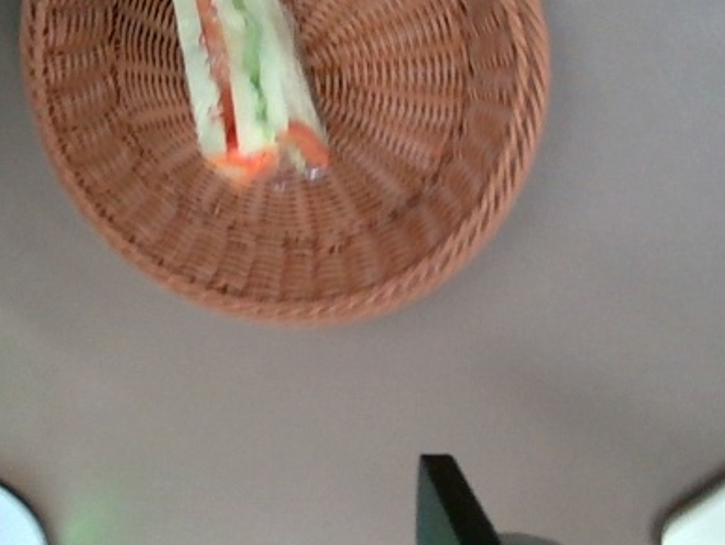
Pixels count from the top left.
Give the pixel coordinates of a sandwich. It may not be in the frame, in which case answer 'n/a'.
[246, 49]
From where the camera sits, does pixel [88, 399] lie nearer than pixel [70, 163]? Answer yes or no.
No
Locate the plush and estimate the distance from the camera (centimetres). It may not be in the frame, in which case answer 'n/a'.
n/a
